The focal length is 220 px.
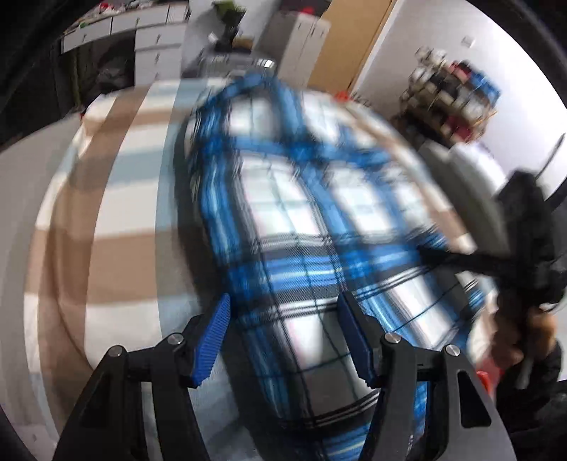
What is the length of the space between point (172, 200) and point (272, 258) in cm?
11.9

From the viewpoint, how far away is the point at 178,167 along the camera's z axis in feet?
0.662

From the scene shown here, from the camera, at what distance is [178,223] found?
16.7 cm

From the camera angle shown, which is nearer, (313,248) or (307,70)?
(313,248)

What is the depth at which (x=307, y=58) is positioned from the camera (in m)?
1.137

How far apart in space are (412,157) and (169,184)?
1.596 ft

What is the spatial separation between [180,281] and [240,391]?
0.086 meters

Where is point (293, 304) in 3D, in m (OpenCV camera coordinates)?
(0.006, 0.031, 0.110)

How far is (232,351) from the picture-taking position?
0.129 m

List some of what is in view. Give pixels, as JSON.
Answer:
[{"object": "shelf rack", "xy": [450, 96]}]

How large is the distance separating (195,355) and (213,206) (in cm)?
9.5

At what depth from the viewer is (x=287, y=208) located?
14.4 cm

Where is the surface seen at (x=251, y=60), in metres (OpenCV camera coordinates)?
(-0.175, -1.064, 0.932)

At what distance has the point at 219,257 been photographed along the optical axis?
0.421 ft

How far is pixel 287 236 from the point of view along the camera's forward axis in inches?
5.14

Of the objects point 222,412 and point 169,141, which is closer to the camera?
point 222,412

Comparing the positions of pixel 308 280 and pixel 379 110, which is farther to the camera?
pixel 379 110

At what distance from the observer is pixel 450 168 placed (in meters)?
0.364
